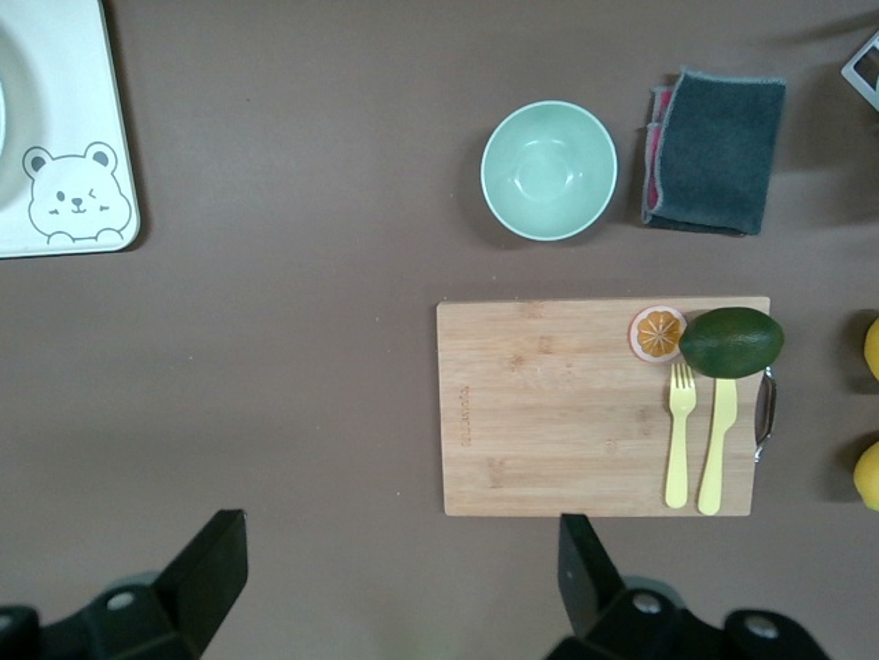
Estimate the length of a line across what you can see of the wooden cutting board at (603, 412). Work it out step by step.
Real size ≈ 23.7 cm
Opposite edges: (602, 299), (605, 514)
Apparent size = √((605 - 602)² + (514 - 299)²) = 215 px
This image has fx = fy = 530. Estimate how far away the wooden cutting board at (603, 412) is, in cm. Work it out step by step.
Depth = focal length × real size / apparent size = 530 × 23.7 / 215 = 58.4 cm
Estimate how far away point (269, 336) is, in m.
0.581
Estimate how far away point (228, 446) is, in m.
0.610
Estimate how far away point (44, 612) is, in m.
0.671
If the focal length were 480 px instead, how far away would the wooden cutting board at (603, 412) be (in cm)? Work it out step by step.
Depth = focal length × real size / apparent size = 480 × 23.7 / 215 = 52.9 cm
